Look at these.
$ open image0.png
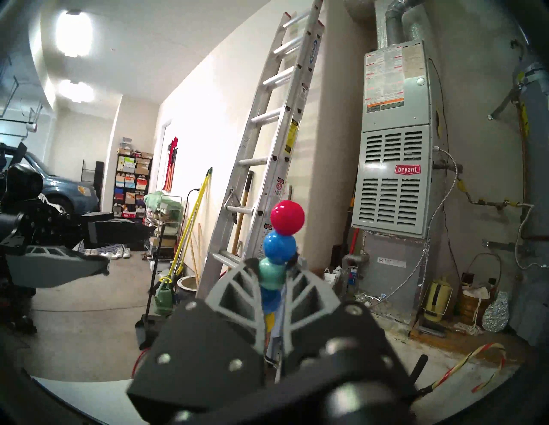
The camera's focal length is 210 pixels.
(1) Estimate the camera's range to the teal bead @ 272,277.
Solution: 0.10 m.
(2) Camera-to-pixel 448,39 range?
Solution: 1.25 m.
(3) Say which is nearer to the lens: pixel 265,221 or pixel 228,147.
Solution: Pixel 265,221.
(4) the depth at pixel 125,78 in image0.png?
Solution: 3.53 m.
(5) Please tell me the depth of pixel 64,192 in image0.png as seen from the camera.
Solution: 3.89 m.
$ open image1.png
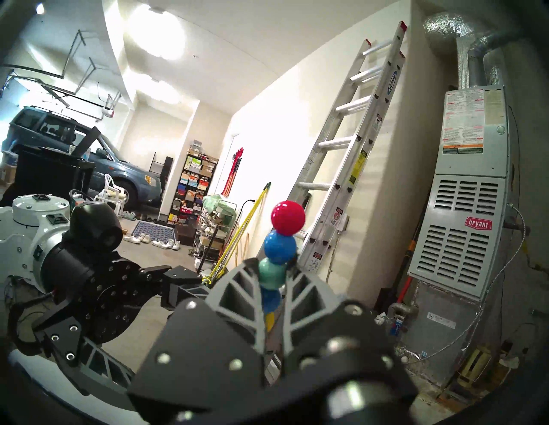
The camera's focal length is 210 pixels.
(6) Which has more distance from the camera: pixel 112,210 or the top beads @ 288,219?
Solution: Pixel 112,210.
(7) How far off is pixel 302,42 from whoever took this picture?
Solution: 2.31 m.
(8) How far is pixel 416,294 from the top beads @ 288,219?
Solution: 1.27 m.
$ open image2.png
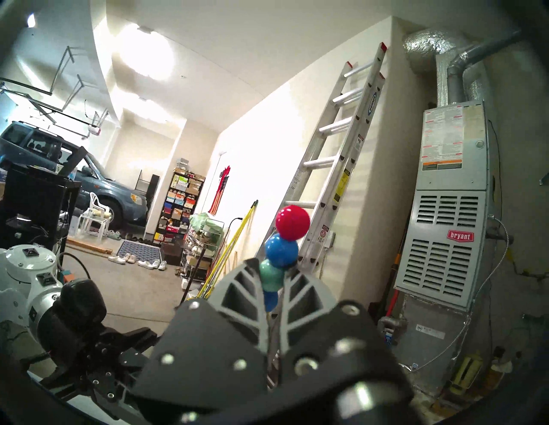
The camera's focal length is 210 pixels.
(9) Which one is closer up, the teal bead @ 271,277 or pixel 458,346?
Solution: The teal bead @ 271,277.
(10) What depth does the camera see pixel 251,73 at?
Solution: 2.83 m.
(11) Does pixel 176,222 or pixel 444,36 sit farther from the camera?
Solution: Pixel 176,222.
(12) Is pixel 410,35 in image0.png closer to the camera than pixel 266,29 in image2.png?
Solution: Yes.
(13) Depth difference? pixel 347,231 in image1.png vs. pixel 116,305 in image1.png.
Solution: 1.12 m.
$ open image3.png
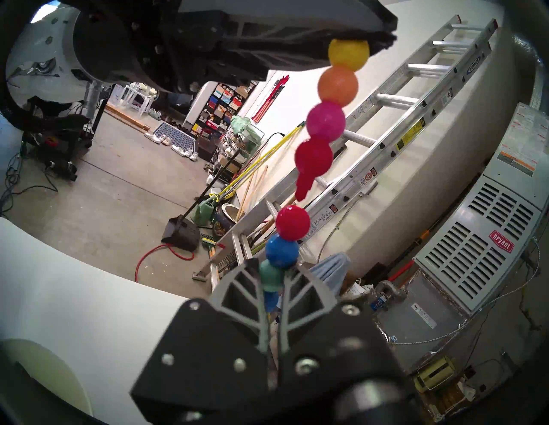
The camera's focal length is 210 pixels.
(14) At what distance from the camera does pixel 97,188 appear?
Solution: 1.58 m.
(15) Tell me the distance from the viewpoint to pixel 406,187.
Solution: 1.06 m.
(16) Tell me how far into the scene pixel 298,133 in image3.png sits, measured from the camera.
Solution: 2.17 m.
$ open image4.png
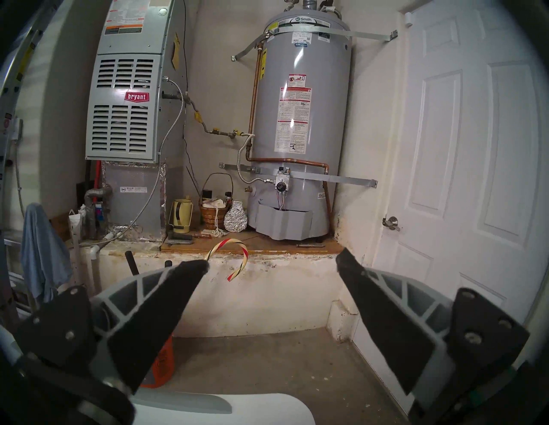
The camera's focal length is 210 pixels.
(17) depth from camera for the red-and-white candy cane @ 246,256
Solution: 1.05 m.
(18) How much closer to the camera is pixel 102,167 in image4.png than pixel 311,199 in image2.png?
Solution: 0.44 m.
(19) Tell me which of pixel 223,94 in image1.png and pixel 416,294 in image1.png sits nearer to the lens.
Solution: Pixel 416,294 in image1.png.
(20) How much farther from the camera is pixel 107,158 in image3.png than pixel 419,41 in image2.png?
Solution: 0.63 m.
